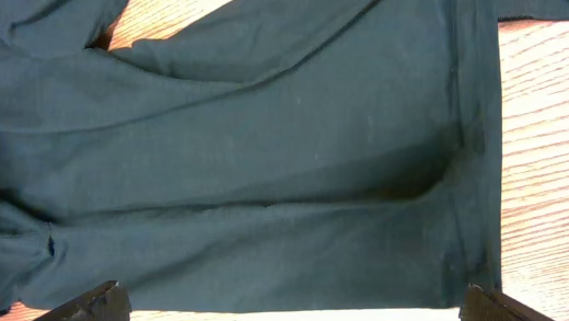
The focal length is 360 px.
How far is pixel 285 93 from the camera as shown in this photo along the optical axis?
28.6 cm

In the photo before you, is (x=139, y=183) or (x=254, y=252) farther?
(x=139, y=183)

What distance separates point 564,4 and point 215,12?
0.249m

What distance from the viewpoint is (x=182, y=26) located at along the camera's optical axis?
30.9 cm

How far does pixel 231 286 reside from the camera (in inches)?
12.50

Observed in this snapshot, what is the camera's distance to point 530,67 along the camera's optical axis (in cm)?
24.1

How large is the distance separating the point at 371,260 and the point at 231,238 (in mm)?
121

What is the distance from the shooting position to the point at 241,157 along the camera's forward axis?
0.302 meters

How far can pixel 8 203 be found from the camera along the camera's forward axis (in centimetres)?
37.4

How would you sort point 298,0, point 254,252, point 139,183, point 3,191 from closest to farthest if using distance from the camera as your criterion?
point 298,0 < point 254,252 < point 139,183 < point 3,191

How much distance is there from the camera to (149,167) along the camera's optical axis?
1.070 ft

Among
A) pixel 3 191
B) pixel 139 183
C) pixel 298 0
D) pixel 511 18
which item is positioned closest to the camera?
pixel 511 18

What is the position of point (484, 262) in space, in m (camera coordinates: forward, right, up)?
(0.261, 0.151, -0.077)

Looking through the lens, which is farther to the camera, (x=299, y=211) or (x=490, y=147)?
(x=299, y=211)

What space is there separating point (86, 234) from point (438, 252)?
319 mm

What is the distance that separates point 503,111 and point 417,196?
0.086 meters

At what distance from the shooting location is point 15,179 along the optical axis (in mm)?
369

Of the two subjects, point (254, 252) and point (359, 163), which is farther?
point (254, 252)

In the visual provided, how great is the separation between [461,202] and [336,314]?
14.1cm

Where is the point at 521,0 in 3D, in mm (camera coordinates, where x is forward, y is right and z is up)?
(231, 157, 106)

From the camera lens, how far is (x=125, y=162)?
1.090ft

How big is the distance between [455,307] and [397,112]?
16.0cm

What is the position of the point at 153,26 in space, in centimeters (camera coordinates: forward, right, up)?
(31.6, -11.4, 11.7)
